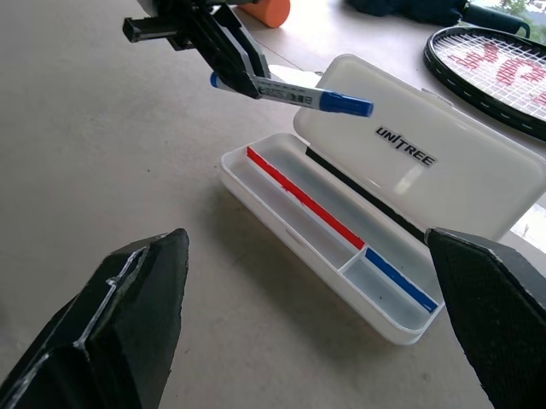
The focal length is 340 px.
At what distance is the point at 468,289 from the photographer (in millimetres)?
80

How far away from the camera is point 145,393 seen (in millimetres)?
67

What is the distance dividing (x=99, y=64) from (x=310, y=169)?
0.272 meters

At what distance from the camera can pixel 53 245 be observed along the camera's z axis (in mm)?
226

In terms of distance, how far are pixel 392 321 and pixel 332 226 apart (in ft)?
0.262

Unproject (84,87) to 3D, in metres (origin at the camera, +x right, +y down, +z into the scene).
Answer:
(-0.191, -0.122, 0.346)

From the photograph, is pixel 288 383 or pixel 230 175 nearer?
pixel 288 383

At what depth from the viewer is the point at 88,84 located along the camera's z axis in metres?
0.350

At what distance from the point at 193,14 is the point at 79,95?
0.186 metres

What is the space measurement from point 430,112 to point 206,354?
22.7 cm

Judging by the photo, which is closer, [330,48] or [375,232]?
[375,232]

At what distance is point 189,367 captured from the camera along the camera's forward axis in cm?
18.6

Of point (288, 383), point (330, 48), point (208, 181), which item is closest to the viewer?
point (288, 383)

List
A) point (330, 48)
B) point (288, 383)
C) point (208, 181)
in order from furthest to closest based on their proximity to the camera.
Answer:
1. point (330, 48)
2. point (208, 181)
3. point (288, 383)

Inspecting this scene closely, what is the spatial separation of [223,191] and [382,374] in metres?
0.170

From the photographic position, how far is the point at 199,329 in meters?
0.200

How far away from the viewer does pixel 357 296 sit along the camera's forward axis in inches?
8.24

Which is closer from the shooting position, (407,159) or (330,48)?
(407,159)

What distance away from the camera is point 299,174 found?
28.9cm

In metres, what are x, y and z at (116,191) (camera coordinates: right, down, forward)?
(-0.119, -0.011, 0.263)

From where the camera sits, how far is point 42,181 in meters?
0.261

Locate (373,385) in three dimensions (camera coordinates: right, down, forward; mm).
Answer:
(59, 103, 189)

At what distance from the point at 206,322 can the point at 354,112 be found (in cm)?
15.8
